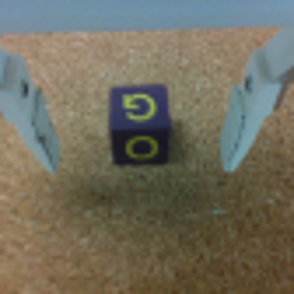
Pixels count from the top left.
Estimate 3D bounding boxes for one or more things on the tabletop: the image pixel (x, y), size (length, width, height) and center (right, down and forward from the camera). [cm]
- dark purple cube: [138, 117], [3.6, 3.5, 3.5], [-0.5, -1.2, 22.4] cm

